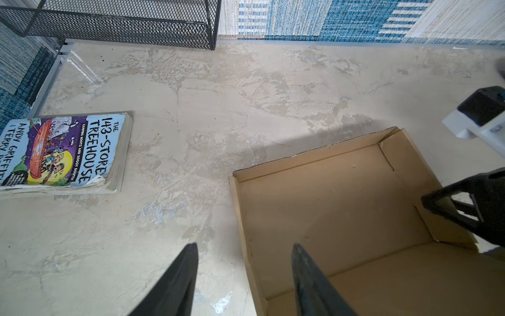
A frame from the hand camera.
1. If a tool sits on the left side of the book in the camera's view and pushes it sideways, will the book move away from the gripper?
no
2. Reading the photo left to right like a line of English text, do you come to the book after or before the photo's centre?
before
